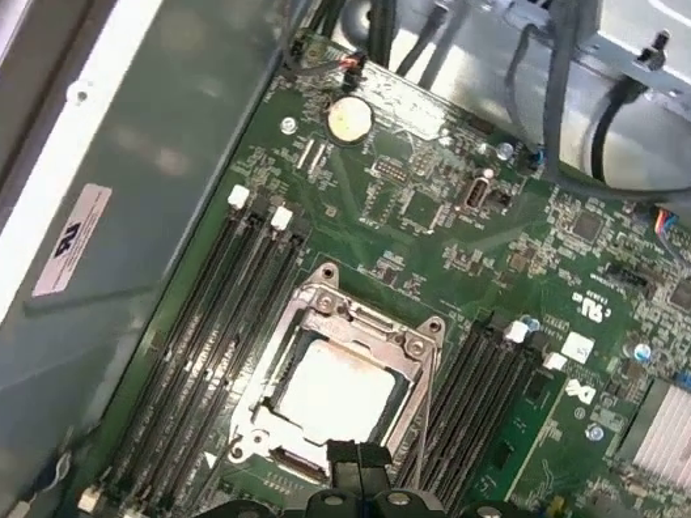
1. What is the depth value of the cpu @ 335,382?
235 millimetres
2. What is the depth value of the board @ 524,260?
247 millimetres
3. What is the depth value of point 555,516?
241 millimetres
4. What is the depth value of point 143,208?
166 millimetres
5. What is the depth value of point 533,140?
262 millimetres
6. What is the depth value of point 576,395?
253 millimetres
